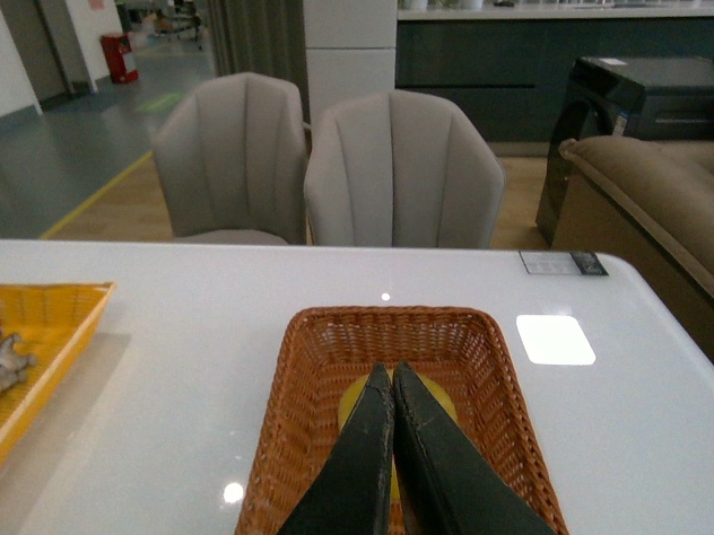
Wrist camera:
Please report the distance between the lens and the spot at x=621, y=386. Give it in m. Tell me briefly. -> The spot at x=621, y=386 sits about 0.543 m away.
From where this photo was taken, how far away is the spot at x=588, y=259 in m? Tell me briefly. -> About 0.775 m from the camera.
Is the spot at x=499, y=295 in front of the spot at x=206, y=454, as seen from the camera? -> No
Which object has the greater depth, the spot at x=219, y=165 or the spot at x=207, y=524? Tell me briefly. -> The spot at x=219, y=165 is more distant.
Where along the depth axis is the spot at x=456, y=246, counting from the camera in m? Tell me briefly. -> Estimated at 1.146 m.
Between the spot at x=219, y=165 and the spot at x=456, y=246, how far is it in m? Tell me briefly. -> Around 0.764 m.
